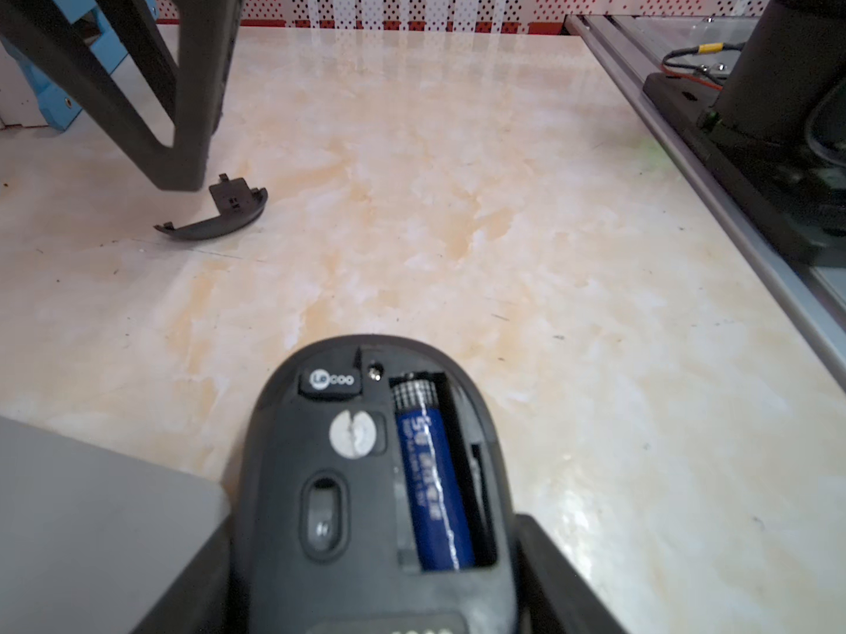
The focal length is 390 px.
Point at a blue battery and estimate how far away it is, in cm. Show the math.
Location: (433, 486)
Edges: (406, 480), (454, 471)
Size in pixels = √((454 − 406)² + (480 − 471)²) = 49 px
Real size ≈ 1.0 cm
Depth = focal length × real size / size in pixels = 390 × 1.0 / 49 = 8.0 cm
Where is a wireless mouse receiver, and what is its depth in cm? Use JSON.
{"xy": [334, 381], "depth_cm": 9.1}
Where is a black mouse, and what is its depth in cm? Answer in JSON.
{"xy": [324, 589], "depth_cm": 6.9}
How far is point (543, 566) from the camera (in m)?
0.068
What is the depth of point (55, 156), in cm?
23.8
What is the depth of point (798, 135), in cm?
19.1
